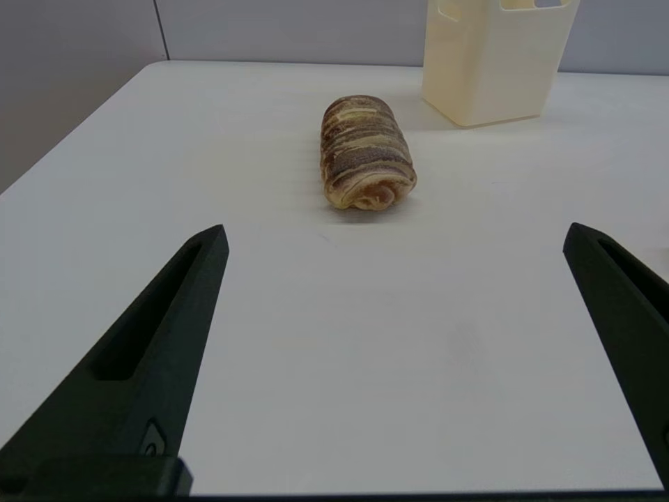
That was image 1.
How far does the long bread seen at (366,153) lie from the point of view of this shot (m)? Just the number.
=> 0.322
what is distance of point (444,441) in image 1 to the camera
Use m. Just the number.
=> 0.201
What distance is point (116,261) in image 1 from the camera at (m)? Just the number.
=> 0.306
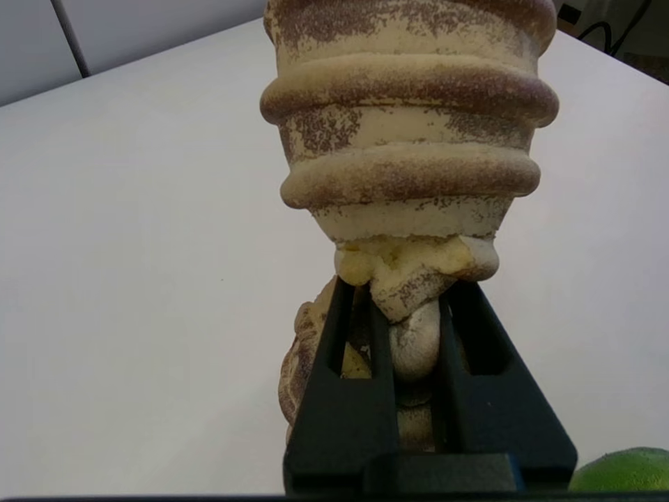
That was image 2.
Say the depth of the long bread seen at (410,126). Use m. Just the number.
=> 0.081
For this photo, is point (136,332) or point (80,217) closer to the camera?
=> point (136,332)
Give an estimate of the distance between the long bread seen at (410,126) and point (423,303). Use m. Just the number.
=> 0.034
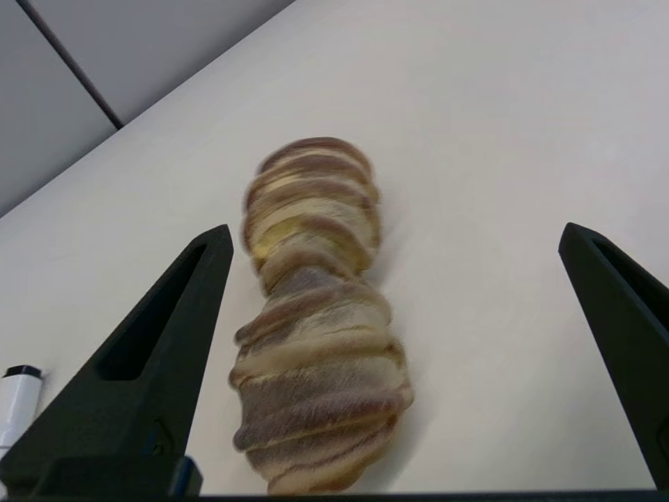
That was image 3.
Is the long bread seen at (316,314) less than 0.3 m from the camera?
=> yes
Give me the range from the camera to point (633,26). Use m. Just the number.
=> 0.275
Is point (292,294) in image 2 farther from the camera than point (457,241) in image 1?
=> no
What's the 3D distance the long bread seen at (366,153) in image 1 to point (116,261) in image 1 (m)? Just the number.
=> 0.184
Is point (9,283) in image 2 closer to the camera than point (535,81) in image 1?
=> yes
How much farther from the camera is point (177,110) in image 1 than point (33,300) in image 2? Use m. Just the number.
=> 0.268
